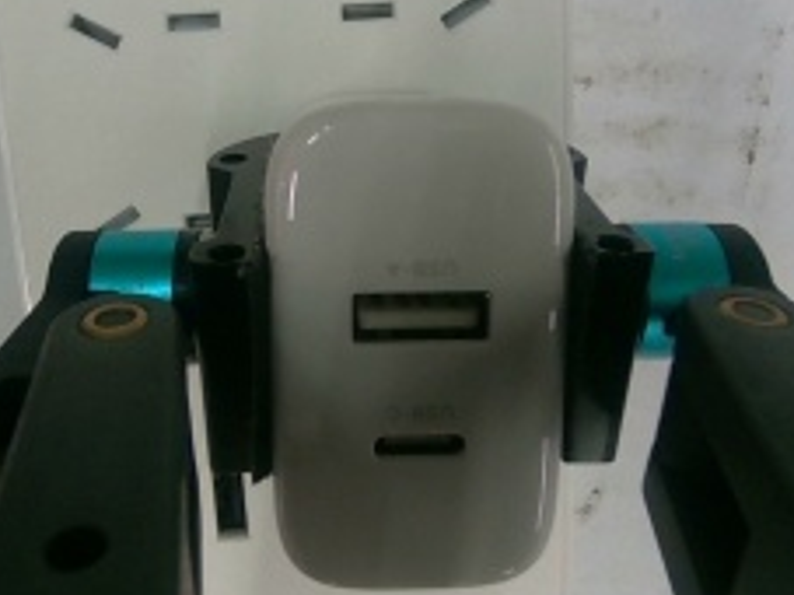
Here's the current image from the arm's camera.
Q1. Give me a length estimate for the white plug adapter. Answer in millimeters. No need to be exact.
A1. about 59 mm

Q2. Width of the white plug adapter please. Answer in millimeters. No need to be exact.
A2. about 34 mm

